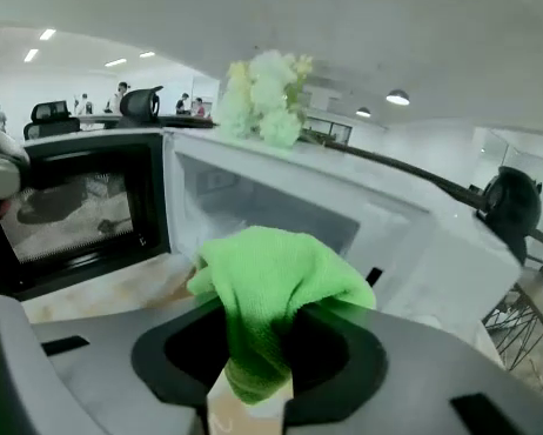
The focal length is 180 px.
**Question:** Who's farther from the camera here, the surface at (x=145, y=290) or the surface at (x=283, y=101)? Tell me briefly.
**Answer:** It's the surface at (x=145, y=290).

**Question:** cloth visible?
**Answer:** Yes.

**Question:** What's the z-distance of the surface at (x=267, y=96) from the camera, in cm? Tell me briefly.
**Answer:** Its depth is about 18.7 centimeters.

